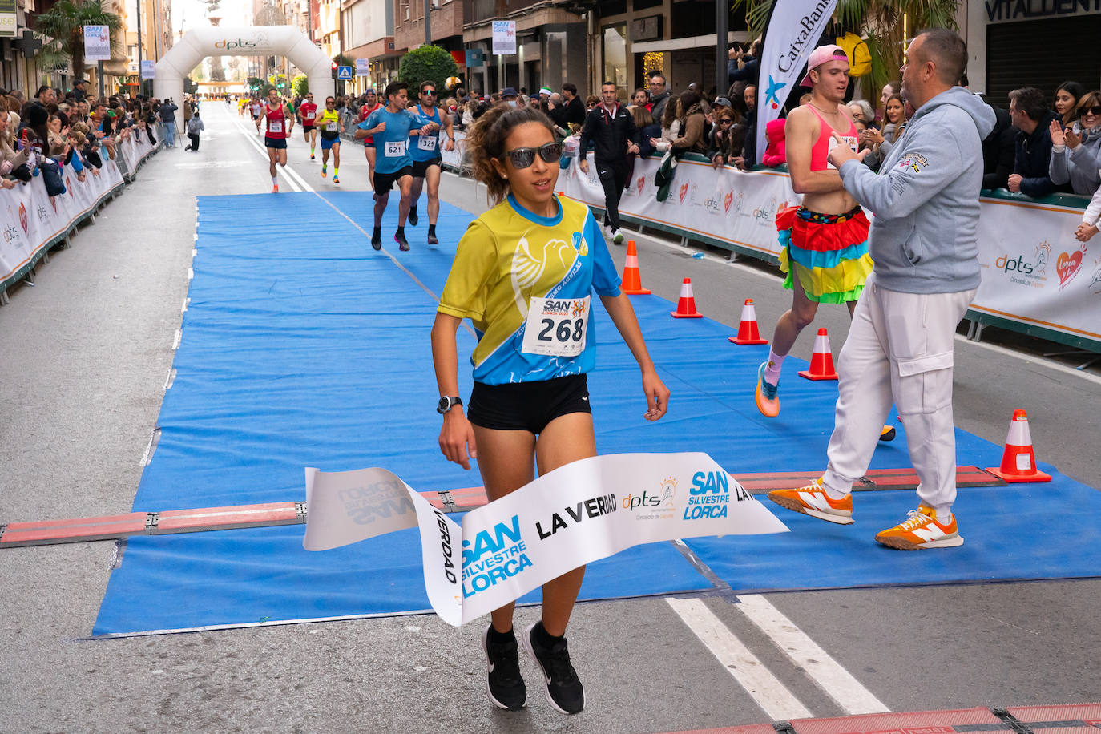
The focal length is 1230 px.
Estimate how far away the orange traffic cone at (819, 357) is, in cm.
841.4
